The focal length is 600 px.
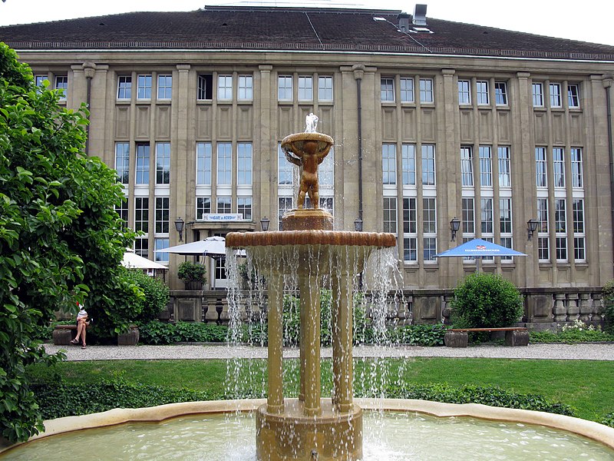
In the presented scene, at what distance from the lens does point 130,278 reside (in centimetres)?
1248

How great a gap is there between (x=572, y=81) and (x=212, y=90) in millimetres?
17983

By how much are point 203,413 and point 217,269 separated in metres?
19.2

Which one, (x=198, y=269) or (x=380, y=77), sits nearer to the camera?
(x=198, y=269)

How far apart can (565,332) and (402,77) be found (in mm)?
15259

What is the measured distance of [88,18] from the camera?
34.6 meters

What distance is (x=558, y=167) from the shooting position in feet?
97.6

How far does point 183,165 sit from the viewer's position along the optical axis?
90.8 feet

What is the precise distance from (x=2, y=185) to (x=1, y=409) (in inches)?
104

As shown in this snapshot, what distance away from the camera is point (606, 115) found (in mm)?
29406

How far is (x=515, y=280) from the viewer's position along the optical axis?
92.7 feet

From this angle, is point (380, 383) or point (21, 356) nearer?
point (21, 356)

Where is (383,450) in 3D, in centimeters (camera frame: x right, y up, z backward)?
(90, -259, -704)

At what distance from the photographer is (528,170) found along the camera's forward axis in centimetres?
2895

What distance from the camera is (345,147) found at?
1104 inches

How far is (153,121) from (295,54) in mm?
7358

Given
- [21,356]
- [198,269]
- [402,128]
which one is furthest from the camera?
[402,128]

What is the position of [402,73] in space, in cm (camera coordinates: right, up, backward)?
(464, 763, -2900)

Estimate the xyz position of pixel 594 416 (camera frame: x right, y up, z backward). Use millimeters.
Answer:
(4398, -2848, -9133)

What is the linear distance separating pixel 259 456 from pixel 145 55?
24773 mm

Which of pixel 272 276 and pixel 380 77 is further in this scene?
pixel 380 77

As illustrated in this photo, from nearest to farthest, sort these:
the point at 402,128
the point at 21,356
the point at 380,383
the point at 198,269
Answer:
1. the point at 21,356
2. the point at 380,383
3. the point at 198,269
4. the point at 402,128

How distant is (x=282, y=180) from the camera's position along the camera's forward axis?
28.1m
